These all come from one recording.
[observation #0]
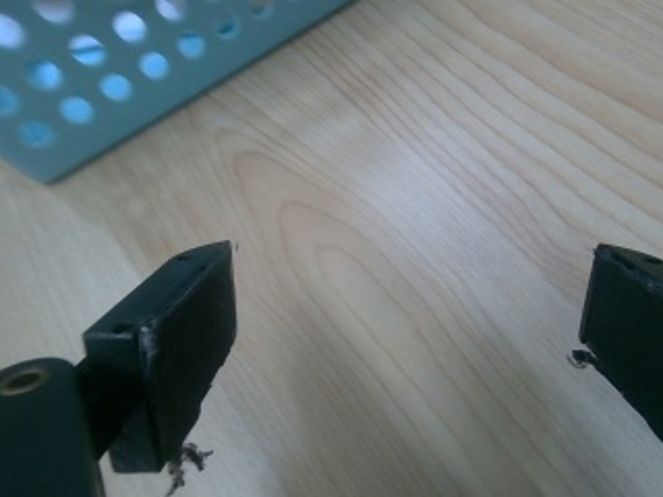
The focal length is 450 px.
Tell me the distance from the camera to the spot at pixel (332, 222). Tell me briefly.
The camera is 5.8 inches from the spot at pixel (332, 222).
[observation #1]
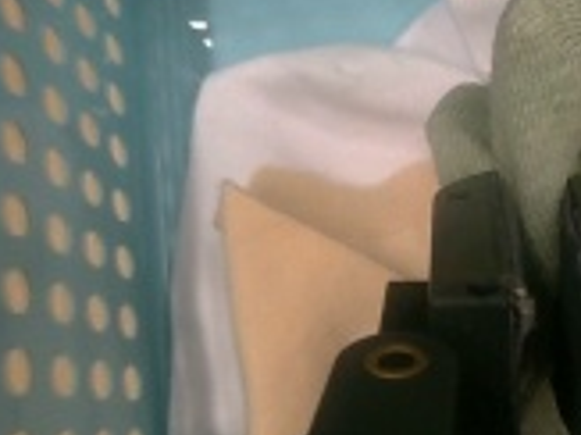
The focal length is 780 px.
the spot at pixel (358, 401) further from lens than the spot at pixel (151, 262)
no
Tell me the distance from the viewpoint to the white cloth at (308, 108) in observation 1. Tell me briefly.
Estimated at 8.4 inches.
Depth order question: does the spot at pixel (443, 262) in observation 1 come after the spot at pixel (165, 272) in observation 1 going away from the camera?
no
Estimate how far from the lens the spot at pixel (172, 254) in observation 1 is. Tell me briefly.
It's about 8.4 inches away.
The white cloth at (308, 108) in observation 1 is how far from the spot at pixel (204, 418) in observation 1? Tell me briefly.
Around 3.3 inches, point to point.
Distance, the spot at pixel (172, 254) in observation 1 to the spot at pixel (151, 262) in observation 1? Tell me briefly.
Just about 0.3 inches.
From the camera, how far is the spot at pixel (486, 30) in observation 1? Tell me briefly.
Its depth is about 8.2 inches.
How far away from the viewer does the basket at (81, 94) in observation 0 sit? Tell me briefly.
Looks like 6.1 inches.
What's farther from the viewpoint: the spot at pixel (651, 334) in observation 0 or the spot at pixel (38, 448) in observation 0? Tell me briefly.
The spot at pixel (651, 334) in observation 0 is further.
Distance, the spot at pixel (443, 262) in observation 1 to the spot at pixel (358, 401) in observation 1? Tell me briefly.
That's roughly 0.9 inches.
